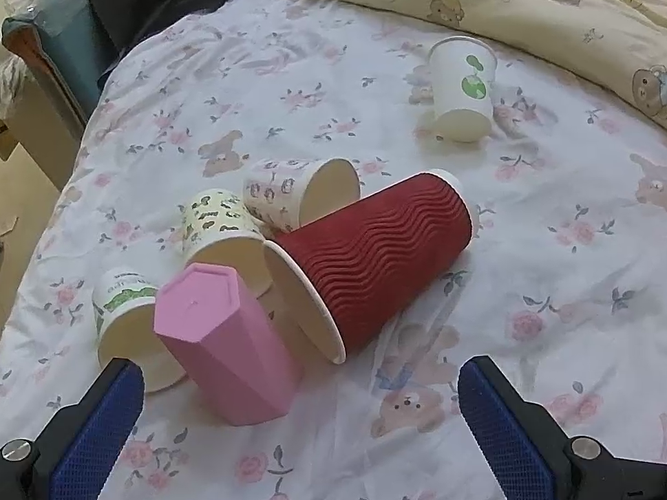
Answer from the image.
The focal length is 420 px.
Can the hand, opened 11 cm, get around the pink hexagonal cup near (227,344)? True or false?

True.

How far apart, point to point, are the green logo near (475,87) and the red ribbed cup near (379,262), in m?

0.209 m.

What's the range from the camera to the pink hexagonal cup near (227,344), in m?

0.202 m.

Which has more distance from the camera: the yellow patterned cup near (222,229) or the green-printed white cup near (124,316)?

The yellow patterned cup.

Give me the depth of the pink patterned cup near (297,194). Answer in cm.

28.9 cm.

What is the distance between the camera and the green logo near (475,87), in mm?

332 mm.

